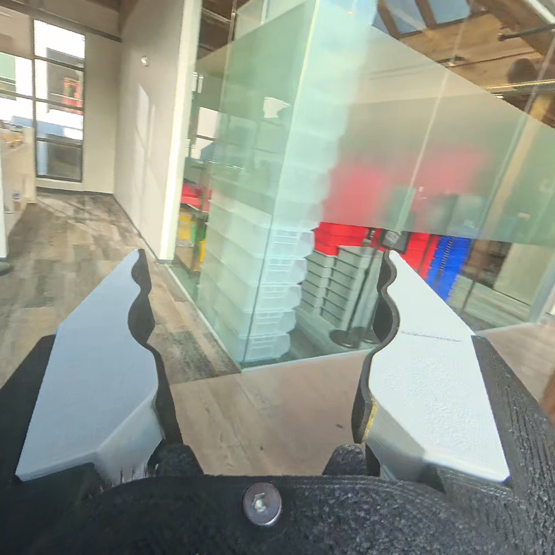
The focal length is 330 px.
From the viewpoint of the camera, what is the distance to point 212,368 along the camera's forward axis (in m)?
1.87

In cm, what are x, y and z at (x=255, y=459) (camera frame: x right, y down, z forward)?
(-9.2, 74.6, 134.5)

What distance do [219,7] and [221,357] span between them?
2426 mm

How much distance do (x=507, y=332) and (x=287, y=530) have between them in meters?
4.22

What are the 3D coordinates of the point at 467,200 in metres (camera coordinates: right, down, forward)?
(1.357, -0.552, 2.407)

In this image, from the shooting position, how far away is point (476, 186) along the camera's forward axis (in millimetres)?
2394

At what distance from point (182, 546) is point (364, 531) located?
0.03 m

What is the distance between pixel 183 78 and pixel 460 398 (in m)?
3.39

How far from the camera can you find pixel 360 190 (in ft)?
6.20

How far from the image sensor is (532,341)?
3.41 m

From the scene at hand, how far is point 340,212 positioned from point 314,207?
7.21 inches

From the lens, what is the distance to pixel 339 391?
191.5 centimetres

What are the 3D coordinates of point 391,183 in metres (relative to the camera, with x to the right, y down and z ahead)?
(0.676, -0.558, 1.981)

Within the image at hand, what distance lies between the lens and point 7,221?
310.9cm

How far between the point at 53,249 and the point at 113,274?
3.73 metres

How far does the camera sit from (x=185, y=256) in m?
3.43

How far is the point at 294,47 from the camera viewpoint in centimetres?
148.2

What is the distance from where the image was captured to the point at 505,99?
2.23 meters
